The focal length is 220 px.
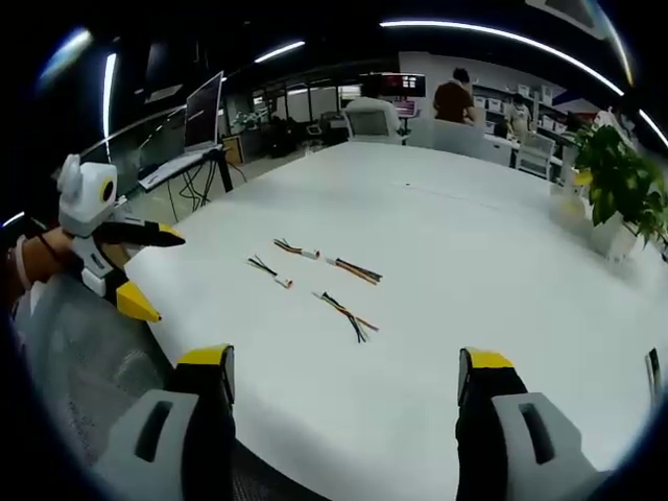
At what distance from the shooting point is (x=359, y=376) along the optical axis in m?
0.18

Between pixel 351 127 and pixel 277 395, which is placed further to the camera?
pixel 351 127

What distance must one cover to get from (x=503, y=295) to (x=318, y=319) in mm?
242

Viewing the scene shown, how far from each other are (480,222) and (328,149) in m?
0.84

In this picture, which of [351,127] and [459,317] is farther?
[351,127]

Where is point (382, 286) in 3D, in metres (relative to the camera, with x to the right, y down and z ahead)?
(0.052, 0.042, 0.271)

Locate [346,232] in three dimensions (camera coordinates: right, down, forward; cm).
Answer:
(0.8, -3.6, 37.7)

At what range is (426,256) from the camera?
31.1 cm

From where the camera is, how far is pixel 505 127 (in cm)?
331.7

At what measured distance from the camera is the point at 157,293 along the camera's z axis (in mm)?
275

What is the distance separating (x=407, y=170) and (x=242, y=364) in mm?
676

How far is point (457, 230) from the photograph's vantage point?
363 millimetres

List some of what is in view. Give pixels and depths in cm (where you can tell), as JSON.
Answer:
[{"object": "potted plant", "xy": [616, 177]}, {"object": "white table", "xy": [470, 230], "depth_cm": 35.9}, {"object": "monitor", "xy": [205, 109], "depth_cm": 51.2}]

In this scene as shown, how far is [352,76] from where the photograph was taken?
3.98 m

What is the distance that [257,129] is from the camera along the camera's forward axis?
442.6cm

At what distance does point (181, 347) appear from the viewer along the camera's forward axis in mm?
202

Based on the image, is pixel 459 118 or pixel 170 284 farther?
pixel 459 118

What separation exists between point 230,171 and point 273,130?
1.57 meters
